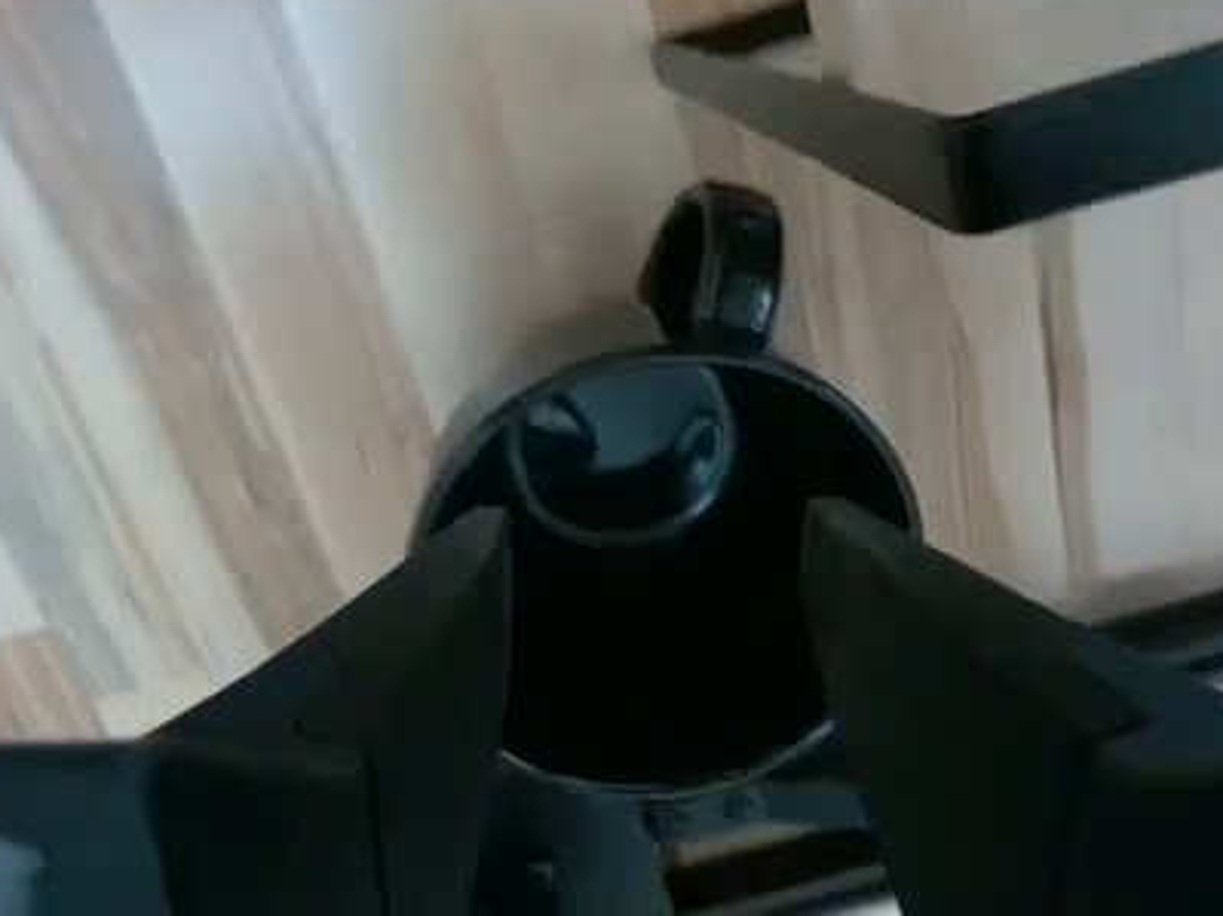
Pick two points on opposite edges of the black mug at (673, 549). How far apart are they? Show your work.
Physical size ≈ 12.6 cm
Edge pixels: (564, 324), (778, 765)
Size in the image = √((778 - 564)² + (765 - 324)²) = 490 px
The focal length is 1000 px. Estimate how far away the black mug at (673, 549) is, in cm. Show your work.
Distance = focal length × physical size / size in the image = 1000 × 12.6 / 490 = 25.7 cm
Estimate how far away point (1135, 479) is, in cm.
30.7
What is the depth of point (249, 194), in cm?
25.9
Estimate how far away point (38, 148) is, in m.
0.25
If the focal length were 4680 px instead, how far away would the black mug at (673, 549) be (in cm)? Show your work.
Distance = focal length × physical size / size in the image = 4680 × 12.6 / 490 = 120.3 cm
